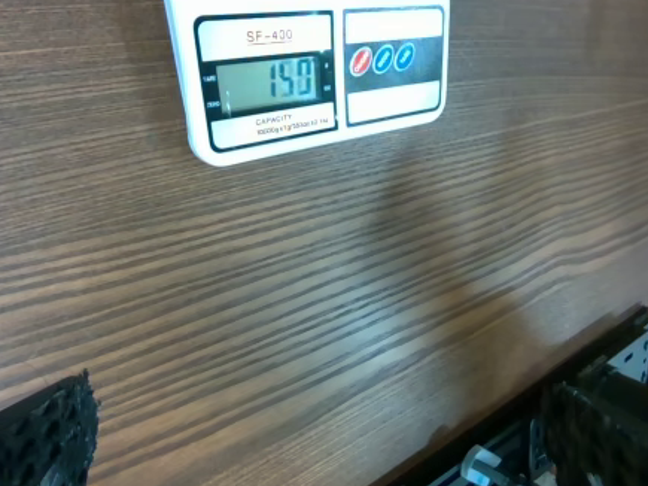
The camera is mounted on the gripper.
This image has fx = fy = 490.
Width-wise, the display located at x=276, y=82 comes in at 2 cm.
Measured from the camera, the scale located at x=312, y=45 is 22 cm away.
